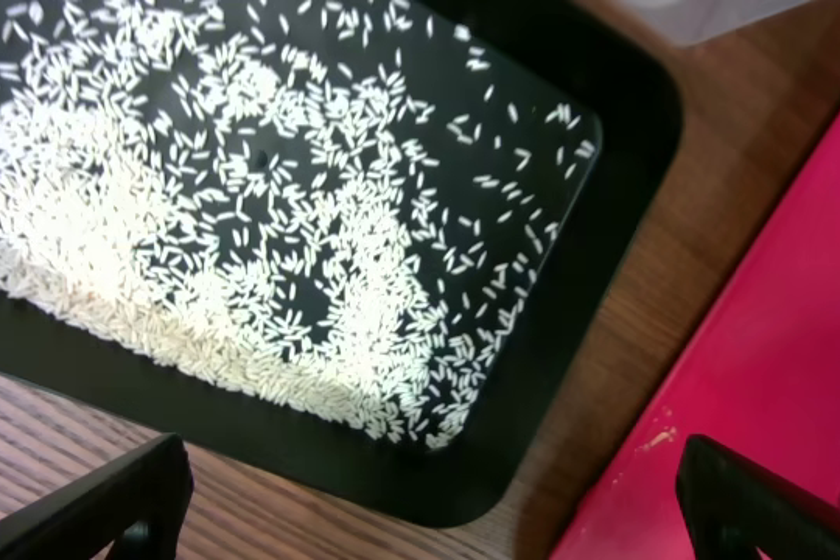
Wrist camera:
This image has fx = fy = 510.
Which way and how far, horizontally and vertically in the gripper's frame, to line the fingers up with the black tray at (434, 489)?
0.1 cm to the left, then 9.1 cm down.

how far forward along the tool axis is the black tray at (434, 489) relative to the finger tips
~7.4 cm.

